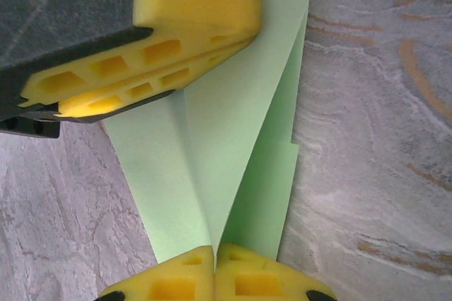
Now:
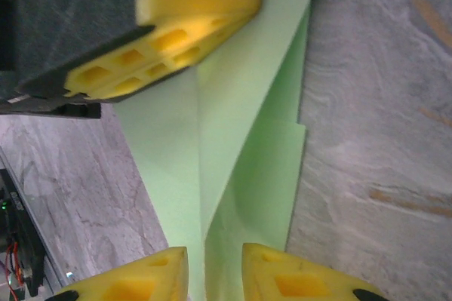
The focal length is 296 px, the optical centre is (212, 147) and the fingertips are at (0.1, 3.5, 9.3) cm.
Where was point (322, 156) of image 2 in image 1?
[311, 203]
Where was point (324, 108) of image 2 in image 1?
[316, 155]
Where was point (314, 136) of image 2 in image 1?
[303, 182]
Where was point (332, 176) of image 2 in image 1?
[320, 225]
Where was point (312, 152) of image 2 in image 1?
[300, 198]
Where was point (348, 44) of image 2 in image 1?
[342, 97]
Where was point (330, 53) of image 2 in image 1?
[323, 103]
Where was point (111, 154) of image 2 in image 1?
[71, 179]
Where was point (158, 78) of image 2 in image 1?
[140, 99]
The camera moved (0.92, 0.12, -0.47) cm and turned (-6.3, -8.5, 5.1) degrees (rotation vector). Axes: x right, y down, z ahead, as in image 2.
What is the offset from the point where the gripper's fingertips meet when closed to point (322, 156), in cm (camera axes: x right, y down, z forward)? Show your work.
In image 1: (311, 203)
Lens distortion: small
Corrected for the turn = (311, 203) rotated by (6.3, 8.5, -5.1) degrees = (364, 161)
Shift in x = 364 - 322 = 42 px
Pixels from centre = 364 - 212 = 152 px
Depth = (focal length · move right - pixels from centre · move ahead) / shift = (296 · 0.92 - 152 · (-0.47)) / 42 = (272.32 - (-71.44)) / 42 = 343.76 / 42 = 8.2 cm
Right of the camera = (x - centre x) · depth / focal length = (322 - 212) · 8.2 / 296 = 3.0 cm
Down from the camera = (y - centre y) · depth / focal length = (156 - 147) · 8.2 / 296 = 0.2 cm
From the fingertips = (right, down, depth) - fingertips = (3.0, 0.2, 8.2) - (0.1, 3.5, 9.3) = (2.9, -3.3, -1.1) cm
Between the fingers? no
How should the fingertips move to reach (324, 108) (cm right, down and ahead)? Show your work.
In image 1: (316, 155)
Lens distortion: small
Corrected for the turn = (316, 155) rotated by (6.3, 8.5, -5.1) degrees = (368, 110)
Shift in x = 368 - 324 = 44 px
Pixels from centre = 368 - 212 = 156 px
Depth = (focal length · move right - pixels from centre · move ahead) / shift = (296 · 0.92 - 156 · (-0.47)) / 44 = (272.32 - (-73.32)) / 44 = 345.64 / 44 = 7.9 cm
Right of the camera = (x - centre x) · depth / focal length = (324 - 212) · 7.9 / 296 = 3.0 cm
Down from the camera = (y - centre y) · depth / focal length = (108 - 147) · 7.9 / 296 = -1.0 cm
From the fingertips = (right, down, depth) - fingertips = (3.0, -1.0, 7.9) - (0.1, 3.5, 9.3) = (2.9, -4.5, -1.4) cm
Between the fingers? no
